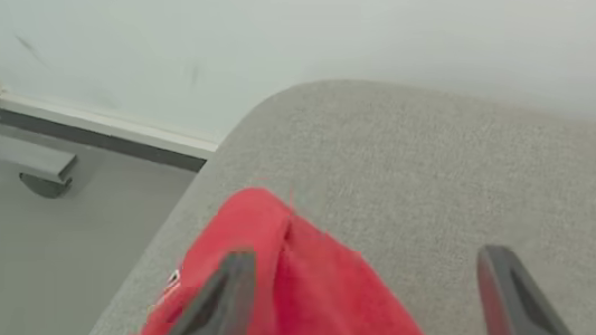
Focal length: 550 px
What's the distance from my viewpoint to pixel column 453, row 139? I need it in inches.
approx. 15.0 in
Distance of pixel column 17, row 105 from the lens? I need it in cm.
approx. 91.0 cm
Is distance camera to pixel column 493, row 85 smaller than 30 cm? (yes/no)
no
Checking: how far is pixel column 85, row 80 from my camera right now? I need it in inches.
approx. 31.6 in
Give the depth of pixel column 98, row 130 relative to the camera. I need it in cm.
approx. 87.5 cm
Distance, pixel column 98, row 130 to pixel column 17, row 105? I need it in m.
approx. 0.143 m
